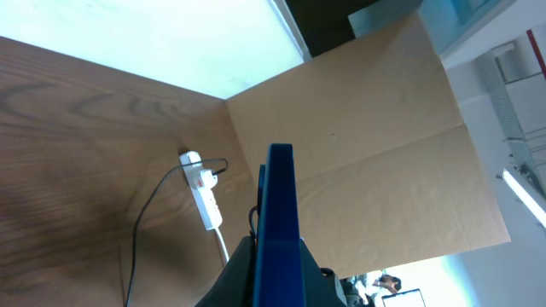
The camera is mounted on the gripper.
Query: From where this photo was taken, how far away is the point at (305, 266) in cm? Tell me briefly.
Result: That's 7.1 cm.
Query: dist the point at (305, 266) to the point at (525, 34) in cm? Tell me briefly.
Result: Roughly 331.2 cm.
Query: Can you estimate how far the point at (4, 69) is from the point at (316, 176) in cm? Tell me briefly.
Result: Roughly 87.7 cm in a straight line.
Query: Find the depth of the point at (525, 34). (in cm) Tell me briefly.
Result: 236.6 cm or so.
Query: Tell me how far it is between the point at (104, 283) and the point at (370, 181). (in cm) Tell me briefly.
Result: Approximately 83.9 cm.
